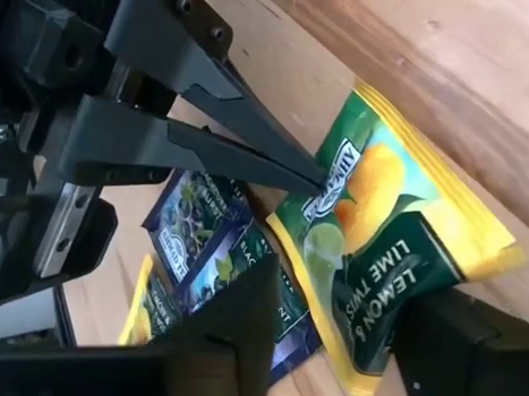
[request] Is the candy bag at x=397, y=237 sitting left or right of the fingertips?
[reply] right
